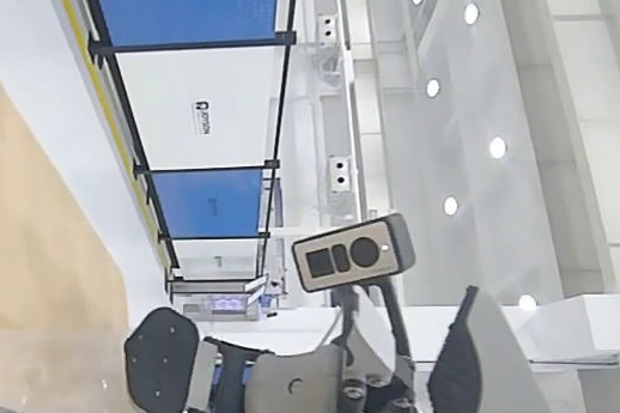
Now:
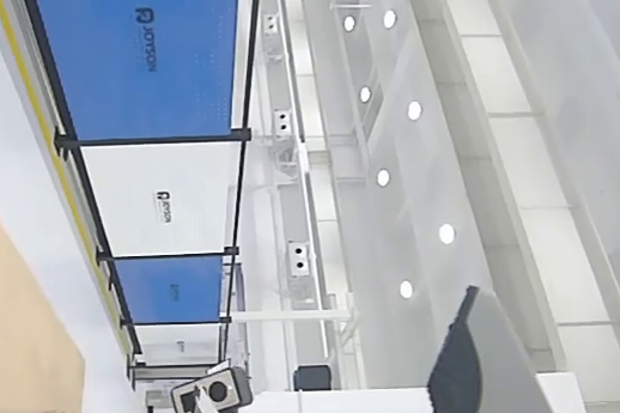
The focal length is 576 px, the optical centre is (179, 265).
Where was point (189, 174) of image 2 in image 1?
[229, 82]
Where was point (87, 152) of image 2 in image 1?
[123, 59]
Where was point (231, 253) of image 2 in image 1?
[271, 166]
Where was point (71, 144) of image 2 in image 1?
[105, 50]
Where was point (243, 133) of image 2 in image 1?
[288, 36]
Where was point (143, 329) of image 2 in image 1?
[180, 244]
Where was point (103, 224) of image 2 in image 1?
[140, 135]
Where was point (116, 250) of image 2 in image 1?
[153, 163]
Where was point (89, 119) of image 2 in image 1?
[123, 22]
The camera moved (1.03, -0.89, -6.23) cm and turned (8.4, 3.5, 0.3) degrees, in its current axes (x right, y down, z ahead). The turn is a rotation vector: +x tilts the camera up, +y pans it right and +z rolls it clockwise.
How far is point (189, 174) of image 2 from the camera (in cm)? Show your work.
In image 1: (229, 82)
Lens distortion: small
With the camera's turn undone = (229, 82) rotated by (-8.4, -3.5, -0.3) degrees = (192, 172)
Parallax in x = 192 - 189 = 3 px, too small to triangulate
Depth ≈ 370.9 cm
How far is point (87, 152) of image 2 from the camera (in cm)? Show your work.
In image 1: (123, 59)
Lens distortion: small
With the camera's turn undone = (123, 59) rotated by (-8.4, -3.5, -0.3) degrees = (89, 149)
Parallax in y = 149 - 152 = -3 px, too small to triangulate
Depth ≈ 348.5 cm
